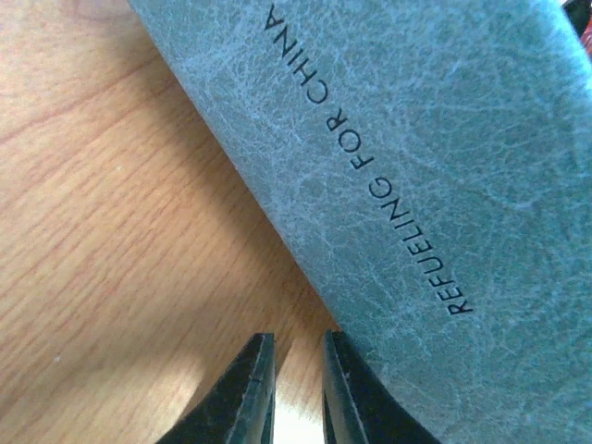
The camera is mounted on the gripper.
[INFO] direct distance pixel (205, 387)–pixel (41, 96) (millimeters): 80
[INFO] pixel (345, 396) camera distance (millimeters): 66
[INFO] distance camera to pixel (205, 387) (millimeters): 88
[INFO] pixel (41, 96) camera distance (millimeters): 84
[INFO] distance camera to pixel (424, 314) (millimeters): 79
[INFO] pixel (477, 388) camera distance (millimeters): 80
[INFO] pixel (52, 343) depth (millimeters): 73
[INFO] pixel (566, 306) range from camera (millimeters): 63
